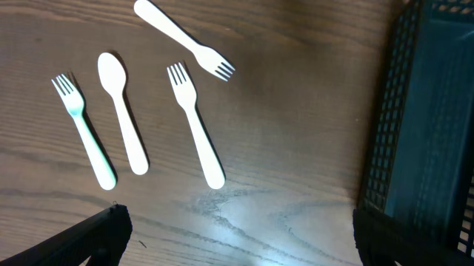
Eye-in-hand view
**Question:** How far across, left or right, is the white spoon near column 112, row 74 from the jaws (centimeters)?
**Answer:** left: 16.3 centimeters

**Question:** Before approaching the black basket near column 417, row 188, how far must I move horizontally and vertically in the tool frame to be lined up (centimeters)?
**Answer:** right: 20.9 centimeters, down: 10.8 centimeters

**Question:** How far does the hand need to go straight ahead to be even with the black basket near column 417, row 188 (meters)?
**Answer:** 0.150 meters

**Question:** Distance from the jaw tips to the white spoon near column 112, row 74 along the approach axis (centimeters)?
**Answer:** 24.1 centimeters

